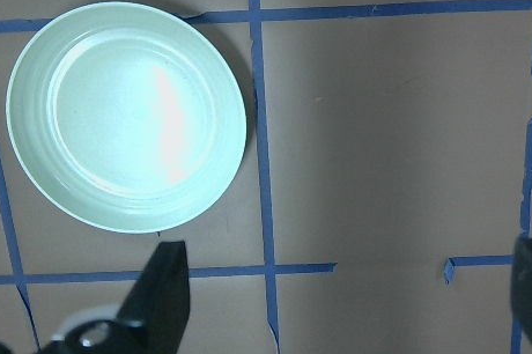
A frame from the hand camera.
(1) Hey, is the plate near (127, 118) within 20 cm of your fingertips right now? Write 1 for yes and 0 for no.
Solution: 0
